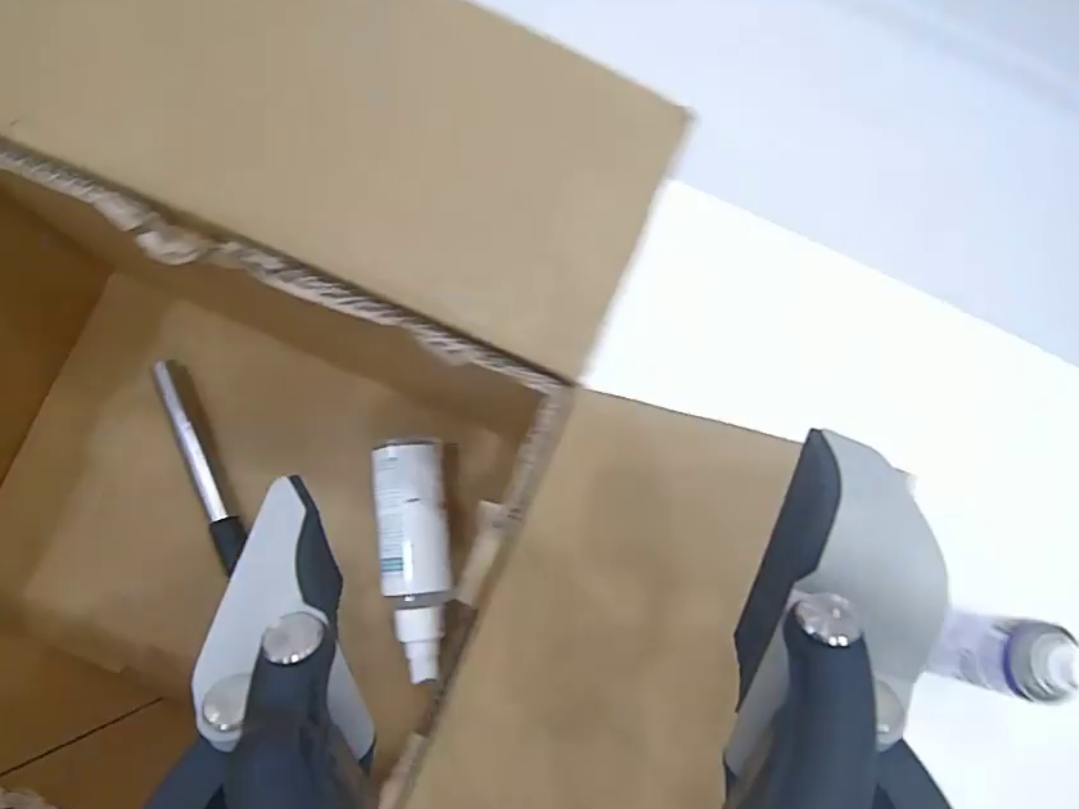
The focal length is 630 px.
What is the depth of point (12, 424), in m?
0.349
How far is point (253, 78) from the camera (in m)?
0.240
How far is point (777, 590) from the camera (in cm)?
9.2
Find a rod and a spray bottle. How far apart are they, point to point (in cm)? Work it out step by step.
Rod: at (195, 460), depth ≈ 35.8 cm
Spray bottle: at (409, 530), depth ≈ 34.1 cm
Gap in the image plane ≈ 13.4 cm
Depth gap = 35.8 - 34.1 = 1.7 cm
Distance = sqrt(gap in the image plane^2 + depth gap^2) = sqrt(13.4^2 + 1.7^2) = 13.5 cm
